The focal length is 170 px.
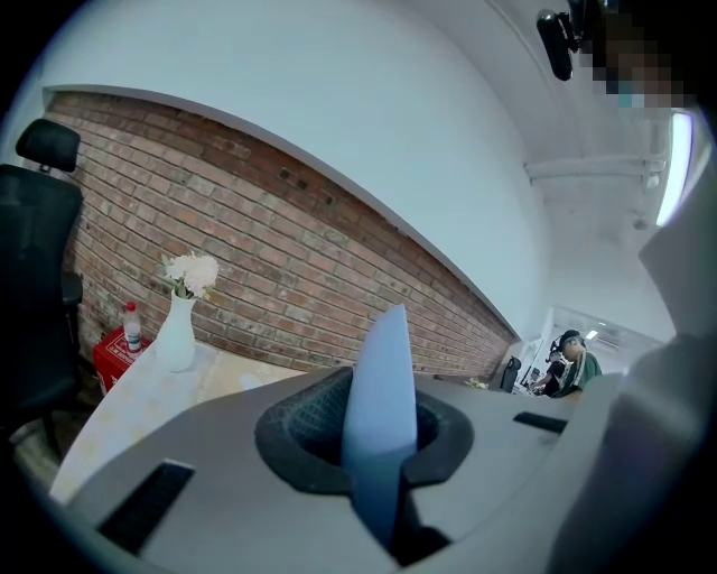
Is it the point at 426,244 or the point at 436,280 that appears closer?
the point at 426,244

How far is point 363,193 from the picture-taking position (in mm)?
587

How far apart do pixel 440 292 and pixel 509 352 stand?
95.78 inches

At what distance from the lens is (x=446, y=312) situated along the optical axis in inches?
43.17

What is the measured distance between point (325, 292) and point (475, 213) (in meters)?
0.939

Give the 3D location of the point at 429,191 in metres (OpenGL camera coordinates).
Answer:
(0.316, 0.420, -0.664)

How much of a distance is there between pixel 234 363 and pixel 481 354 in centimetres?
217.6

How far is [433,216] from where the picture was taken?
2.305ft

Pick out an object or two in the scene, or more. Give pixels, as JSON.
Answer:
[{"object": "plate", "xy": [378, 377]}]

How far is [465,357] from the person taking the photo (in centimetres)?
141.1

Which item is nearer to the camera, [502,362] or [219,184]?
[219,184]

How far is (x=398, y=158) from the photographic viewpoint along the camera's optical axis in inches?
22.52

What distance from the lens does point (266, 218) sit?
558mm

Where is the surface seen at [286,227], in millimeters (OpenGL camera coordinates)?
(-274, 222, -595)

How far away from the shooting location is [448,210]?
73.3cm

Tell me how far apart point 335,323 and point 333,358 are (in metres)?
0.194

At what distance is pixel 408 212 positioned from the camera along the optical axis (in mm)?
645
